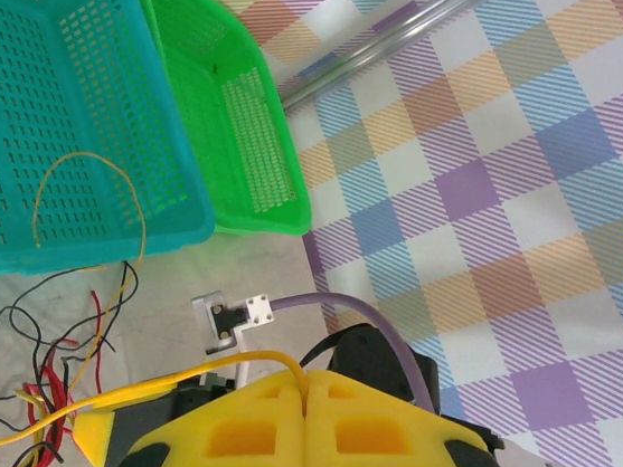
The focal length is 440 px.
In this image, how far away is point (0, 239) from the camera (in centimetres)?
35.4

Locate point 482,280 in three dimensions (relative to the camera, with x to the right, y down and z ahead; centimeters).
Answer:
(28.6, 7.9, 74.0)

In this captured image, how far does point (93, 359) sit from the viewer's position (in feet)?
1.28

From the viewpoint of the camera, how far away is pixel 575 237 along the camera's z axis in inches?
26.80

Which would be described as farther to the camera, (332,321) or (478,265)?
(332,321)

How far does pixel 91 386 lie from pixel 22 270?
16.2cm

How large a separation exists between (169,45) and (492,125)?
0.55 m

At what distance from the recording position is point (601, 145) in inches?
26.61

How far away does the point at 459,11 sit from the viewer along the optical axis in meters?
0.80

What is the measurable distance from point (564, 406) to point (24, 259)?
72.7 centimetres

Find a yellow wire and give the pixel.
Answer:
(172,380)

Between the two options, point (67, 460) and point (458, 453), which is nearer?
point (458, 453)

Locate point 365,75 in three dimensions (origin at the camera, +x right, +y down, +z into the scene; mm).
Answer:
(109, -322, 891)

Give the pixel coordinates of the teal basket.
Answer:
(39, 104)

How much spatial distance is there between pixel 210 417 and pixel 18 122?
44.3 cm

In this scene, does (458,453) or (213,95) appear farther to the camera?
(213,95)

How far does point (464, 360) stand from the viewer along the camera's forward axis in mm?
739

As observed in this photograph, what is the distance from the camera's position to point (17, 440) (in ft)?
1.03

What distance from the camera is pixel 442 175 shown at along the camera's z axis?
793mm
